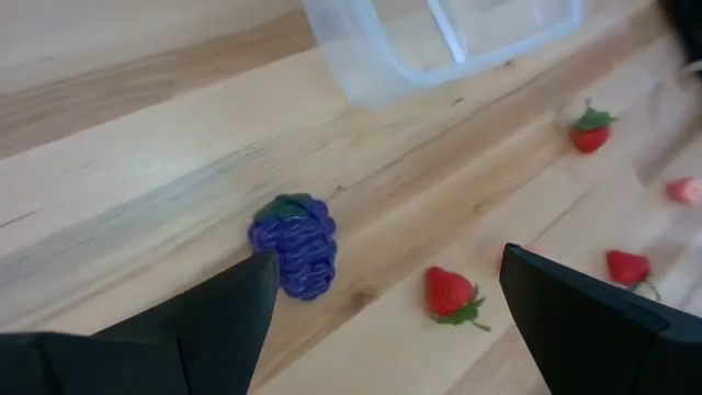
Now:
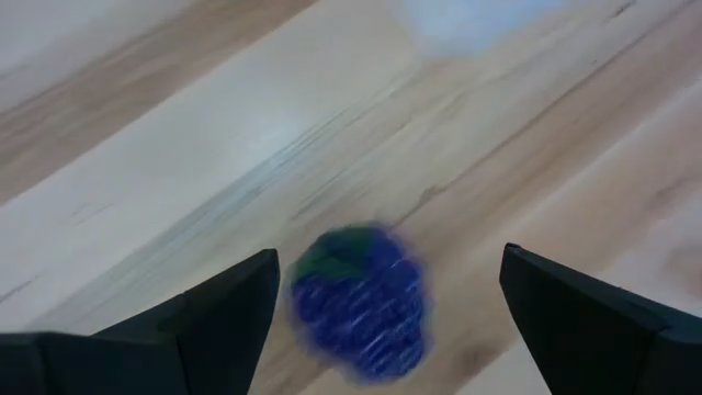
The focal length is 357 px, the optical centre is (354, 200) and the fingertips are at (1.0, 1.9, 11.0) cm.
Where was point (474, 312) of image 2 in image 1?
[363, 267]
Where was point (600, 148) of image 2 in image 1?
[443, 176]
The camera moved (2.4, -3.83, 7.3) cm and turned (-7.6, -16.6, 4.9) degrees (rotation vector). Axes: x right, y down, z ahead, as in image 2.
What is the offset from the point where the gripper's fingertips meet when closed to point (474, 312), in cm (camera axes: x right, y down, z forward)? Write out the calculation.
Match in image 1: (363, 267)
Lens distortion: small
Without the rotation = (363, 267) rotated by (7.6, 16.6, -4.9) degrees = (473, 215)
Shift in y = 215 − 312 = -97 px
Pixels from centre = 215 − 200 = 15 px
Depth = (focal length × move down − pixels from centre × move ahead) / shift = (357 × (-3.83) − 15 × 7.3) / (-97) = (-1367.31 − 109.5) / (-97) = -1476.81 / (-97) = 15.2 cm
Right of the camera = (x − centre x) × depth / focal length = (474 − 354) × 15.2 / 357 = 5.1 cm
Down from the camera = (y − centre y) × depth / focal length = (312 − 200) × 15.2 / 357 = 4.8 cm
From the fingertips = (right, down, depth) − fingertips = (5.1, 4.8, 15.2) − (1.0, 1.9, 11.0) = (4.1, 2.9, 4.2) cm
Is that point where the fingertips would close? no
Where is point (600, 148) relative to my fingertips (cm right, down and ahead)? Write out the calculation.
Match in image 1: (443, 176)
Lens distortion: small
Without the rotation = (443, 176) rotated by (7.6, 16.6, -4.9) degrees = (563, 108)
Shift in y = 108 − 148 = -40 px
Pixels from centre = 108 − 200 = -92 px
Depth = (focal length × move down − pixels from centre × move ahead) / shift = (357 × (-3.83) − (-92) × 7.3) / (-40) = (-1367.31 − (-671.6)) / (-40) = -695.71 / (-40) = 17.4 cm
Right of the camera ≈ 12.2 cm
Down from the camera ≈ -2.6 cm
From the fingertips = (right, down, depth) − fingertips = (12.2, -2.6, 17.4) − (1.0, 1.9, 11.0) = (11.2, -4.5, 6.4) cm
Is that point where the fingertips would close? no
